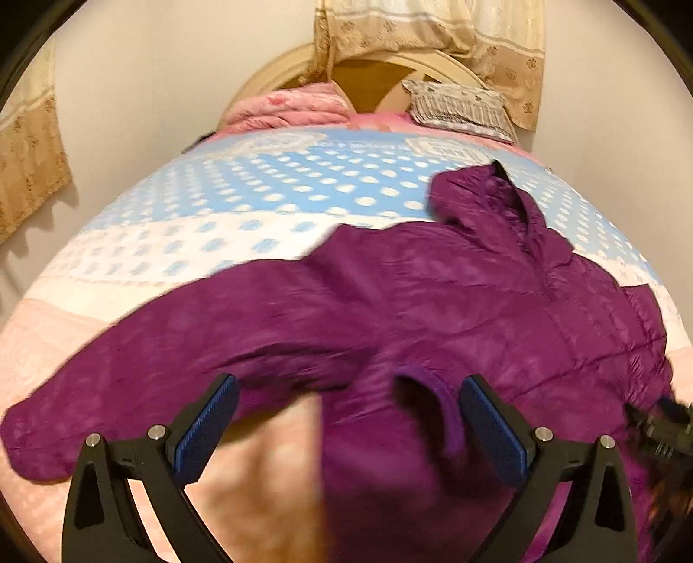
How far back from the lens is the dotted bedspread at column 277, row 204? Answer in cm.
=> approximately 38.2 cm
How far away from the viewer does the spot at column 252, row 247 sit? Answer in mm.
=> approximately 302 mm
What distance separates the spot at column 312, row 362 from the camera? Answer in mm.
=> approximately 172 mm
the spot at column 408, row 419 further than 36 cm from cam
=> nope
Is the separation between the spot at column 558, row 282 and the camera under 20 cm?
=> nope
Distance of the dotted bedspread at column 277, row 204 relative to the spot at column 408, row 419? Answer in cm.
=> approximately 35.2 cm
